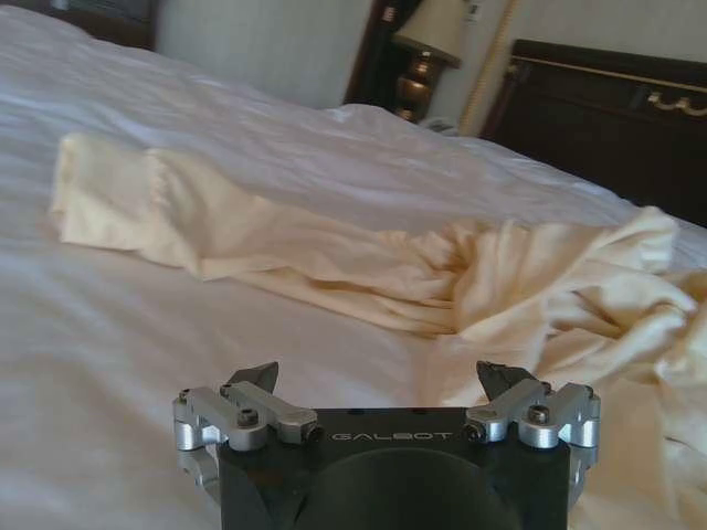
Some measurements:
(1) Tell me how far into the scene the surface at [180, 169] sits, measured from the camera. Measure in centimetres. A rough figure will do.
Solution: Somewhere near 33 centimetres.
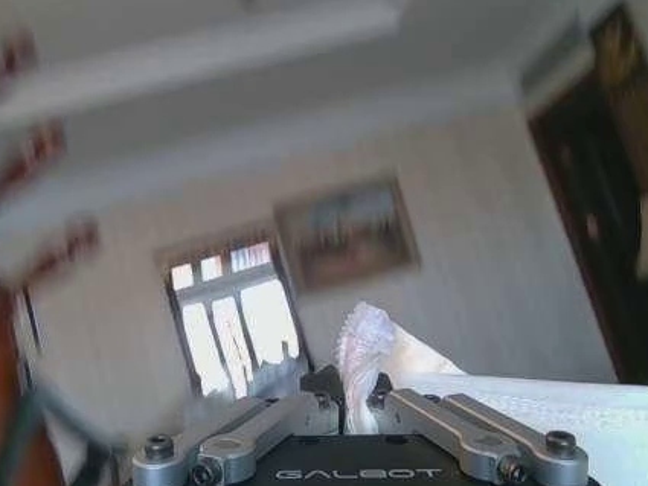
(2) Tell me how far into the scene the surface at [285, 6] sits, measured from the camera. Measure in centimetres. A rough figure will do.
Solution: Somewhere near 272 centimetres.
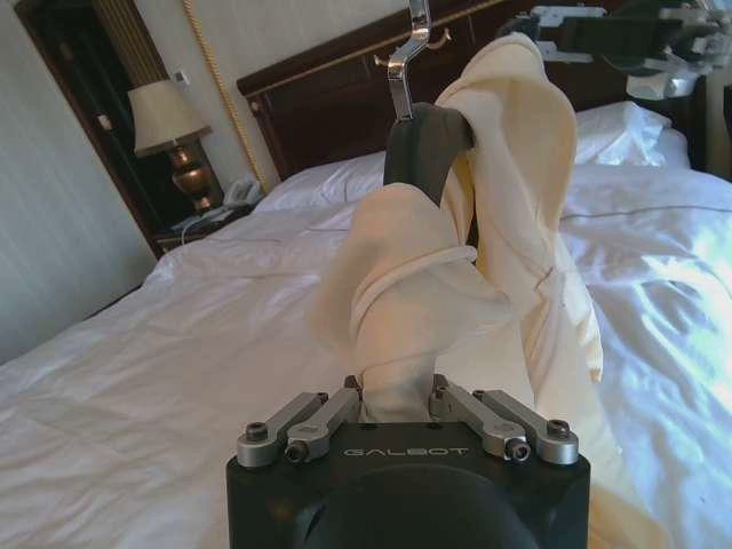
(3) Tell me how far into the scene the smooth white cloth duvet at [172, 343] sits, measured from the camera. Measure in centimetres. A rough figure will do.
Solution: Somewhere near 114 centimetres.
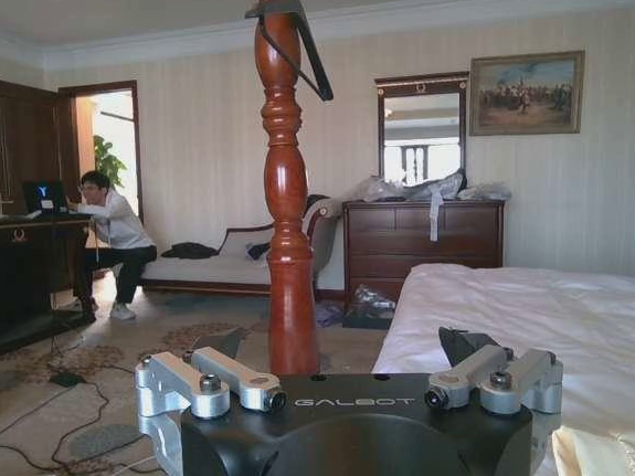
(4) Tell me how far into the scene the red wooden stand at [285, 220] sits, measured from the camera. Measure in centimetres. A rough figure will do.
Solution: Somewhere near 79 centimetres.
